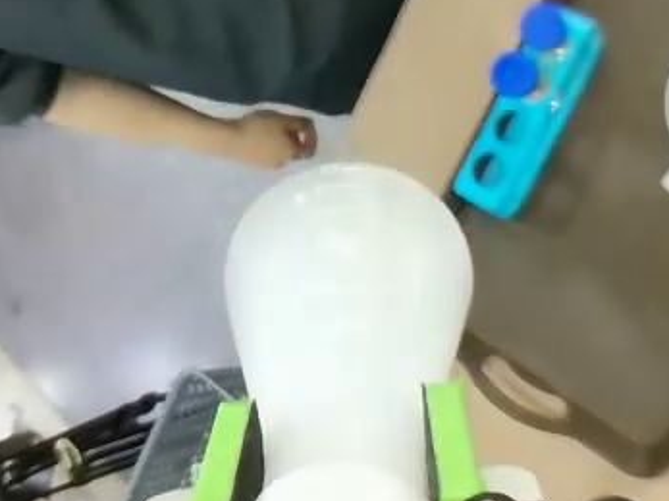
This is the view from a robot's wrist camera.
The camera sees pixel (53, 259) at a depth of 2280 mm.
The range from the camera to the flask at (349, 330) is 164 mm.
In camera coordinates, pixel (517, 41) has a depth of 591 mm.
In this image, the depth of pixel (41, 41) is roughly 520 mm.
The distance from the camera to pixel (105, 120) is 685 mm.
